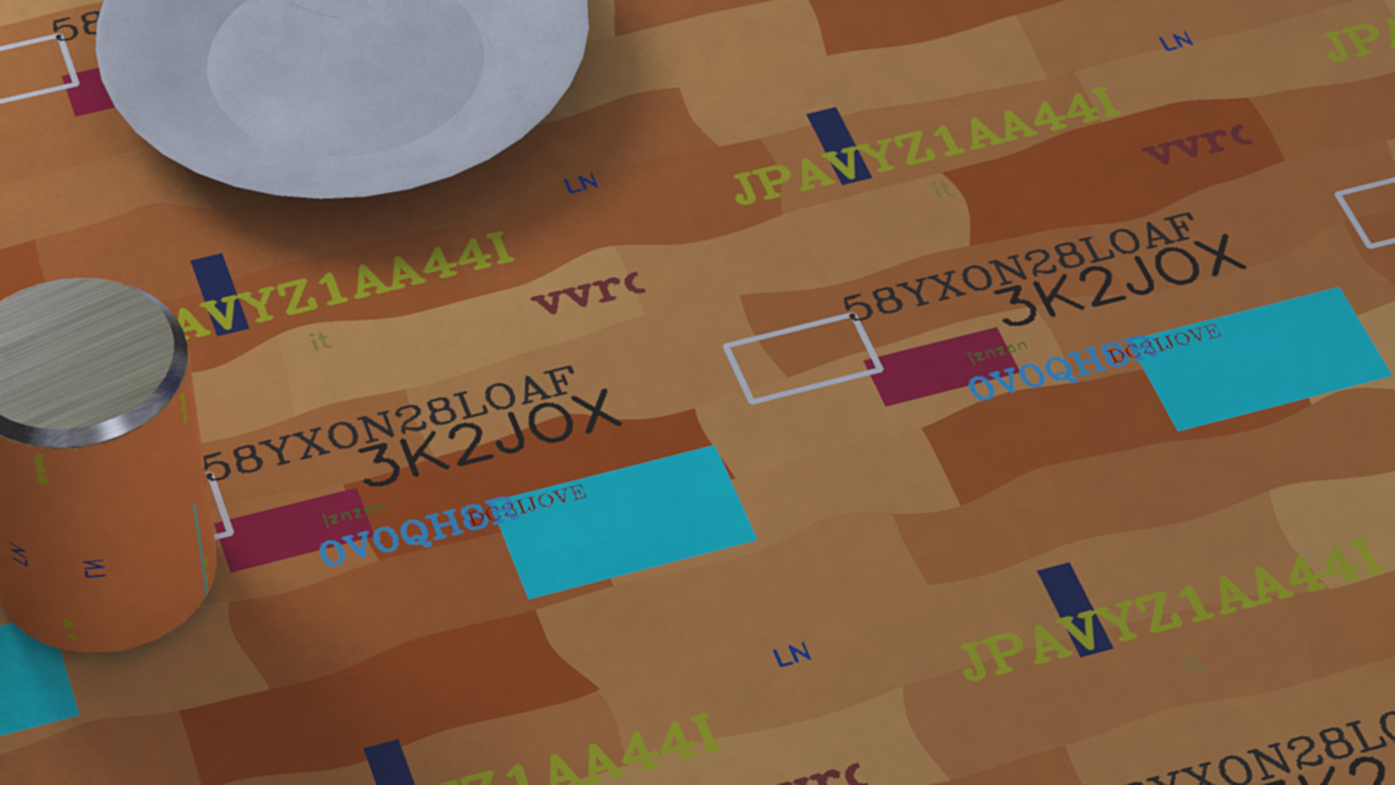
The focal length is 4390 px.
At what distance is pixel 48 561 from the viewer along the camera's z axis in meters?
1.415

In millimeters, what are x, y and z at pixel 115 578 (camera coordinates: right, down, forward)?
(-189, 60, 1421)

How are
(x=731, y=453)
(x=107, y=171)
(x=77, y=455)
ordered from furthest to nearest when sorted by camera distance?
(x=107, y=171), (x=731, y=453), (x=77, y=455)

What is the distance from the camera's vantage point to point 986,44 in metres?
1.649

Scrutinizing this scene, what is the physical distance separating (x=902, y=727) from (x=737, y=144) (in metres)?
0.278

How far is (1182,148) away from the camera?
1610 mm

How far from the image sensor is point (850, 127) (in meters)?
1.619

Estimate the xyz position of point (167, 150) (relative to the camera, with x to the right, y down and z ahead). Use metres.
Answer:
(-0.191, -0.087, 1.583)

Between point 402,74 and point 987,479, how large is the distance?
290 mm

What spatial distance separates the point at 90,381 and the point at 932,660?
29.1 cm

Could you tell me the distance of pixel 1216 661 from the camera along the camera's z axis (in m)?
1.445

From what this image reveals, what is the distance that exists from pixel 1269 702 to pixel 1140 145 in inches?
10.33

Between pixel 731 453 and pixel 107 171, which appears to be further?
pixel 107 171

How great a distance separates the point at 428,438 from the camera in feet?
4.974

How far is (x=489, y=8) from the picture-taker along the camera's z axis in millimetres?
1655

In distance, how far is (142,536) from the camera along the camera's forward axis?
1.413 m

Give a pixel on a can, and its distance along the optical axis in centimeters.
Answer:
[100,468], 138.2 centimeters

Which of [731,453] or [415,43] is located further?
[415,43]
